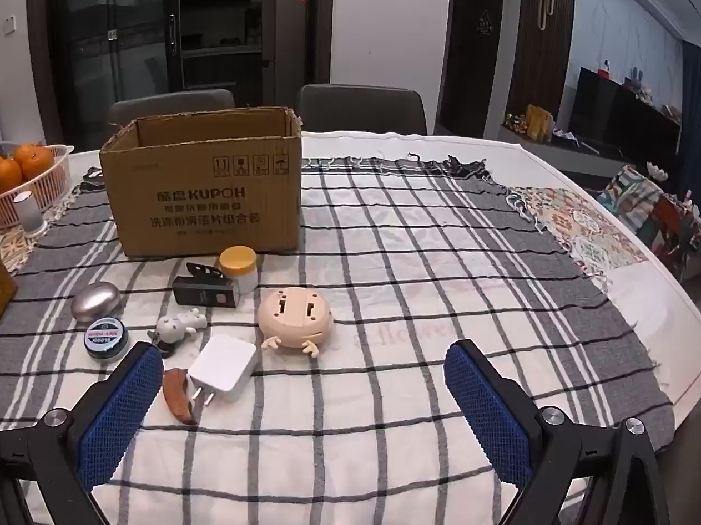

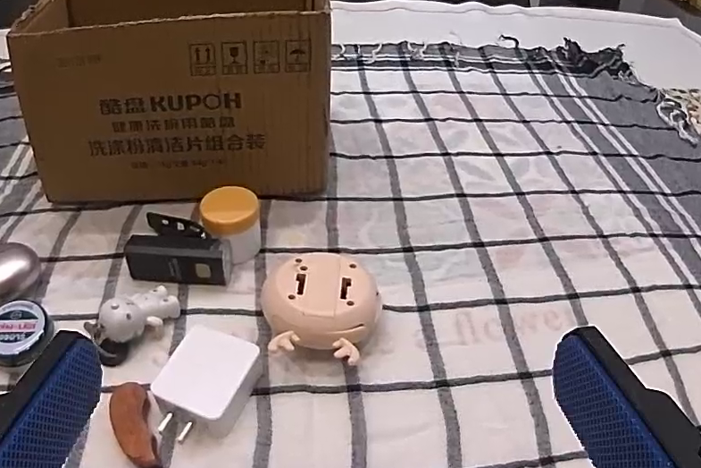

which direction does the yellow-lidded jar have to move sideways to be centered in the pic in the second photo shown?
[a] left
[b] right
b
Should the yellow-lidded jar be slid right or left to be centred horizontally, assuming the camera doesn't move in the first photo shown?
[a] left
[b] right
b
